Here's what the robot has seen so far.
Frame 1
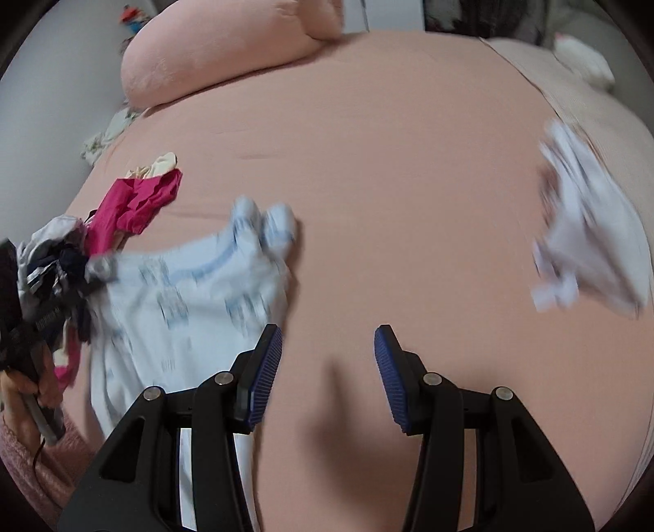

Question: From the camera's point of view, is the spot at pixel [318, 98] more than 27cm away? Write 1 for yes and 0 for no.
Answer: 1

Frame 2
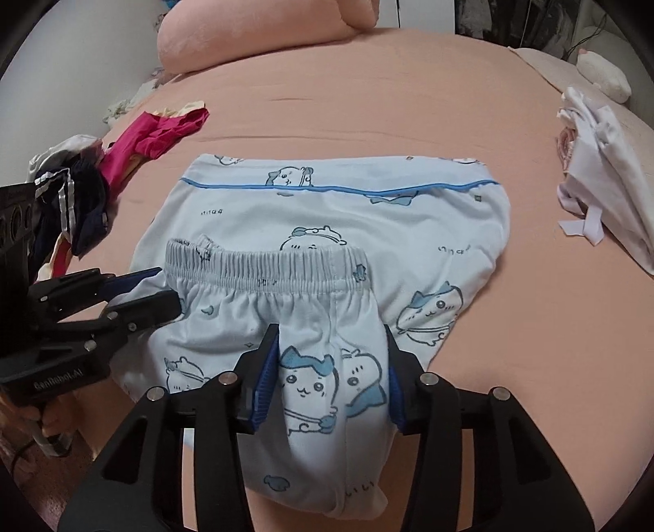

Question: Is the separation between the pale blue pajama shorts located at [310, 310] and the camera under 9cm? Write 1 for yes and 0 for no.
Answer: 0

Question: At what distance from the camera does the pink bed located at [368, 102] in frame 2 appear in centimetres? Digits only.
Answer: 25.2

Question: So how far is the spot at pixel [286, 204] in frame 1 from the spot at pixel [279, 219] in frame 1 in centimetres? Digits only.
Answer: 3.7

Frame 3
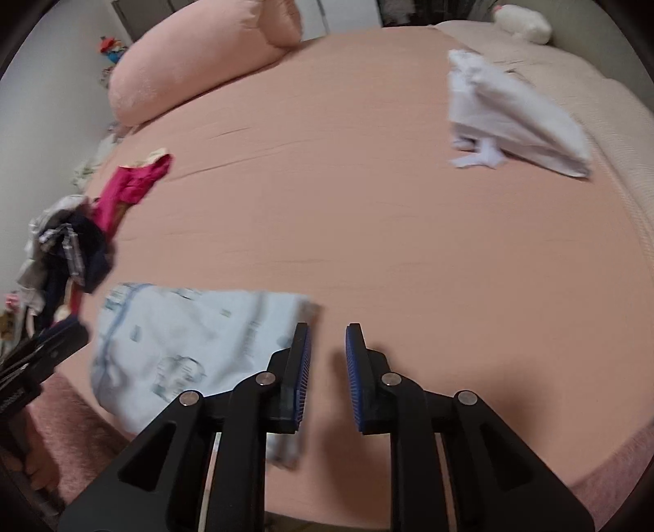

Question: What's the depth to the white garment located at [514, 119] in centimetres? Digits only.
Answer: 15.8

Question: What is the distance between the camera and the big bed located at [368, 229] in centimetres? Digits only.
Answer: 20.5

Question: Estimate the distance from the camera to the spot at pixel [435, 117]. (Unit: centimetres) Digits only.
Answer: 26.3

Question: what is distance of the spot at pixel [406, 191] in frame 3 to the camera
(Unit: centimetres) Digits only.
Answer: 21.4

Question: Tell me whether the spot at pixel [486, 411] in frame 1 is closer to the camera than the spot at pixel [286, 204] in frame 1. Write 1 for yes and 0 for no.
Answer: 1

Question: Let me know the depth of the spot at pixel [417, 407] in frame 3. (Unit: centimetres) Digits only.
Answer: 6.2

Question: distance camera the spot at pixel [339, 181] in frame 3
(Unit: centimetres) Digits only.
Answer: 24.1

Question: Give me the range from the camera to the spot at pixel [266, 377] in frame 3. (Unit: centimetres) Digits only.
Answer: 7.7

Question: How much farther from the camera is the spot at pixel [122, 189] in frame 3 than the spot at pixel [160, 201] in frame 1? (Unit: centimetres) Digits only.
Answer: 5.2

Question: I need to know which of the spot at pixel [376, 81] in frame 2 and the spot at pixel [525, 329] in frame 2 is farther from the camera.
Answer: spot at pixel [376, 81] in frame 2

